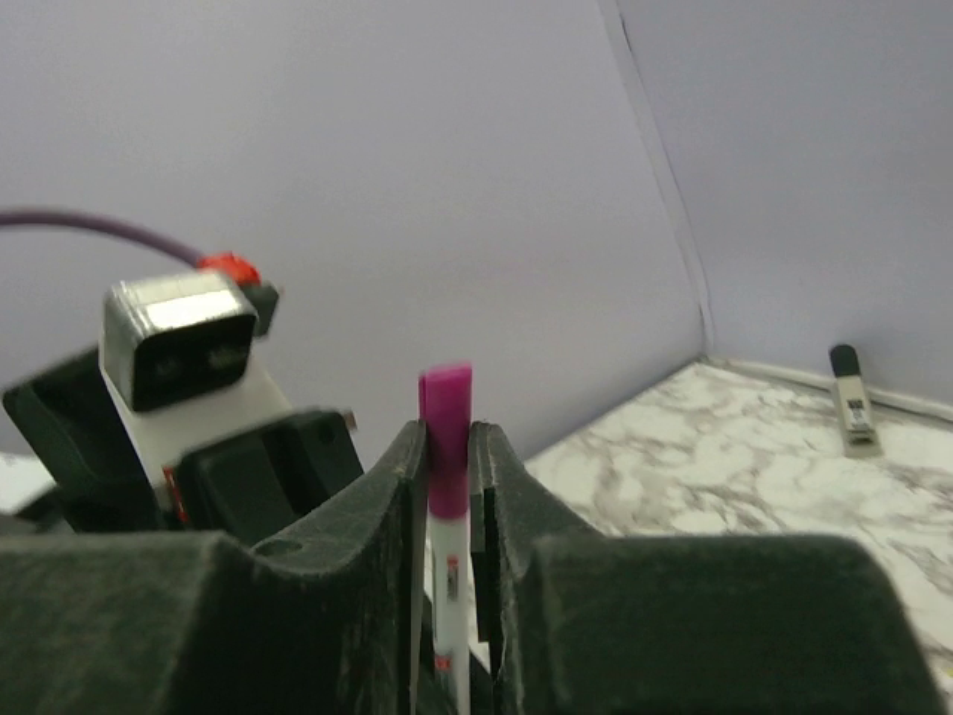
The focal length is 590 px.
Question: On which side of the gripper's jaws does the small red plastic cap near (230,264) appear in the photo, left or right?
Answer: left

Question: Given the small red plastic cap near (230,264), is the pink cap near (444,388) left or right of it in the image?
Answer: right

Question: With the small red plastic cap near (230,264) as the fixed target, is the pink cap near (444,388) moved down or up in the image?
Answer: up

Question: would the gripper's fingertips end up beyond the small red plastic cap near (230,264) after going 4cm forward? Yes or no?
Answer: No

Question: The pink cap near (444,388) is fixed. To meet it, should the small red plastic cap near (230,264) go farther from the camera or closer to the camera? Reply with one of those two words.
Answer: closer

